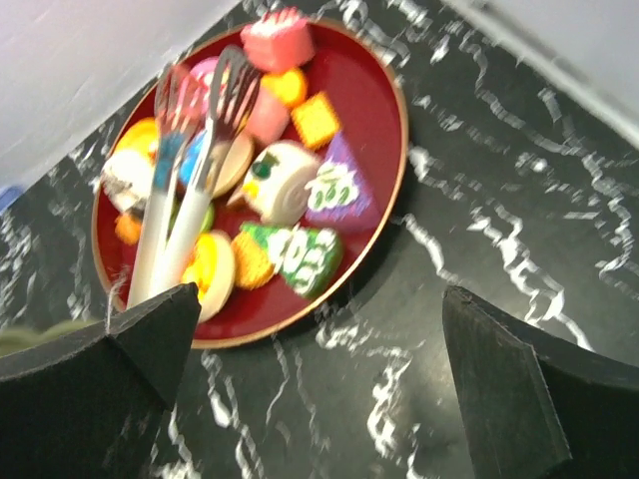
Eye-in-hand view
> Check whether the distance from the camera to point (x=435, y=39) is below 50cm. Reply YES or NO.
YES
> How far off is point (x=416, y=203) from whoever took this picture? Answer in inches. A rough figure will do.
~13in
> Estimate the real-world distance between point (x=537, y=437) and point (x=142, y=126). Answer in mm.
~436mm
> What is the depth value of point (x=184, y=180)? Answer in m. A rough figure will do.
~0.36m
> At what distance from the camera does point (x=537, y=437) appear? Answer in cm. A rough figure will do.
~8cm
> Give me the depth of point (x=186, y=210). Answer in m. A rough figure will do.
~0.32m
